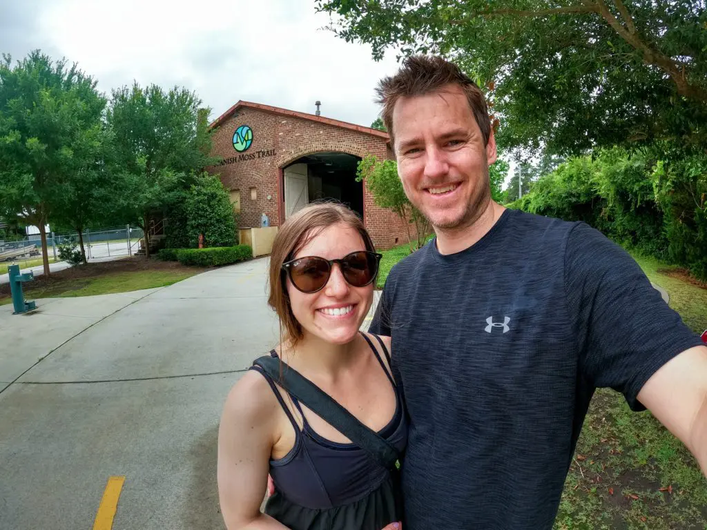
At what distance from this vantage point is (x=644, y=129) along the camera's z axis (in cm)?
429

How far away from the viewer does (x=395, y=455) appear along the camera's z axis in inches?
57.1

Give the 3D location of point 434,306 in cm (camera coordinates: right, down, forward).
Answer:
(28, 15, 142)

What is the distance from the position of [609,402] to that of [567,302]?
165 inches

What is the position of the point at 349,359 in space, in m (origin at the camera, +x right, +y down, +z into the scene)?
(-0.01, 0.37, 1.59)

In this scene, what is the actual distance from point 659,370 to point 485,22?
14.9 ft

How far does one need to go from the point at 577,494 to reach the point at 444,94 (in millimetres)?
3147

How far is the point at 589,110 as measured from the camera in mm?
4391

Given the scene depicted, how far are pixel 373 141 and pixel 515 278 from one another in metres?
16.1

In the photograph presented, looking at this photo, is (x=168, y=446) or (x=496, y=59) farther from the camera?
(x=496, y=59)

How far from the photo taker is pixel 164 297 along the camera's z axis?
944 cm

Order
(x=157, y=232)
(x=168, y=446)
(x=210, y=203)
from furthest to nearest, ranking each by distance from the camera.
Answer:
(x=157, y=232)
(x=210, y=203)
(x=168, y=446)

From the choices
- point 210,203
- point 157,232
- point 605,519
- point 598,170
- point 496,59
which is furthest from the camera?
point 157,232

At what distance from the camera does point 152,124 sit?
1659cm

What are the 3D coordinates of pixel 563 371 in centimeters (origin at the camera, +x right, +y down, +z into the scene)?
(60, 31, 117)

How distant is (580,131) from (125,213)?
50.3 feet

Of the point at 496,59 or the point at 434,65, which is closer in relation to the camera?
the point at 434,65

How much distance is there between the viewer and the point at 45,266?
1352 cm

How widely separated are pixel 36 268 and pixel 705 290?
22991 mm

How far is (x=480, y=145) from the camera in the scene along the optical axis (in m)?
1.51

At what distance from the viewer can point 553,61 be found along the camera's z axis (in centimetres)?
435

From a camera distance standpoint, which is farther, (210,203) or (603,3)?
(210,203)

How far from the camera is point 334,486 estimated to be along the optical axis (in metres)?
1.32
